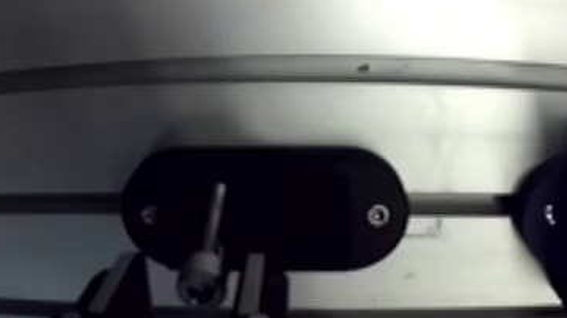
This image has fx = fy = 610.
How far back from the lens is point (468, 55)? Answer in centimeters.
Somewhere near 20.0 centimeters.
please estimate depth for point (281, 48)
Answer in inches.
Estimated at 8.0 inches.
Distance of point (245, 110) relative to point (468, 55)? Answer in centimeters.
Straight line: 8.0 centimeters.
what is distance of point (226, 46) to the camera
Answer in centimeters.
I'd say 20.4 centimeters.
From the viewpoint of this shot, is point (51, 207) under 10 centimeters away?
No
